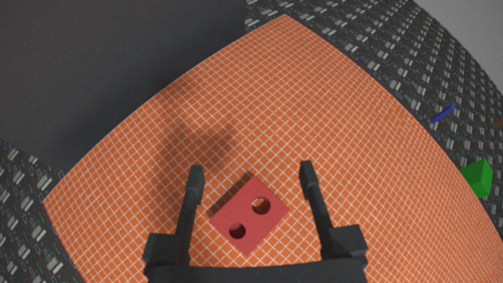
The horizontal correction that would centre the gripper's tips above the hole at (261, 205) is 3.4 centimeters.
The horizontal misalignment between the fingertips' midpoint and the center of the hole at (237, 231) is 4.6 centimeters.
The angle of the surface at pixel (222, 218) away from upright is 90°.
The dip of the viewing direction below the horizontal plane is 67°.
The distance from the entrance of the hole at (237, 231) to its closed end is 3.4 centimeters.
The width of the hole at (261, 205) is 3.2 centimeters.
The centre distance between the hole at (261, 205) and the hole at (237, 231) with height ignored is 5.8 centimeters.
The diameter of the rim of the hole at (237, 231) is 2.8 centimeters.
